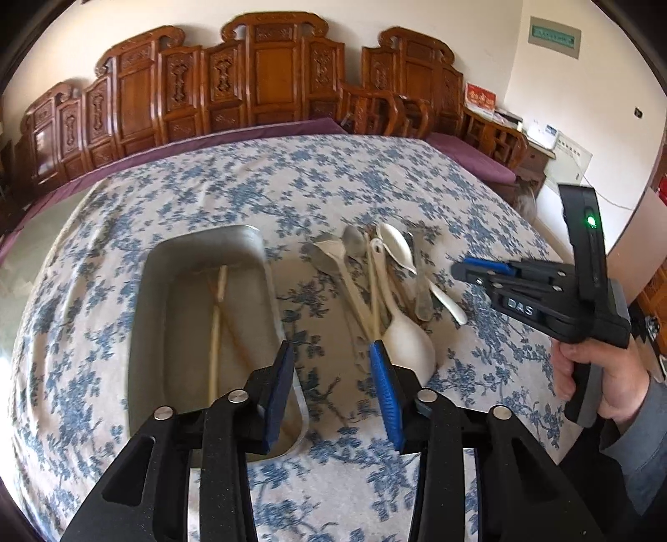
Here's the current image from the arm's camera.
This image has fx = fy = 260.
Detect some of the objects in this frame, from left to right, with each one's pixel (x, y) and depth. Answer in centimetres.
1. gray metal tray: [170, 342], 20.3 cm
2. wooden chopstick: [218, 291], 24.6 cm
3. wooden chopstick: [220, 317], 22.8 cm
4. metal spoon: [321, 262], 26.9 cm
5. purple seat cushion: [322, 126], 101.9 cm
6. metal spoon: [354, 242], 30.3 cm
7. wooden chopstick: [375, 310], 24.0 cm
8. white spoon: [395, 244], 30.5 cm
9. wooden chopstick: [398, 286], 27.6 cm
10. white spoon: [407, 345], 20.3 cm
11. purple seat cushion: [484, 167], 90.4 cm

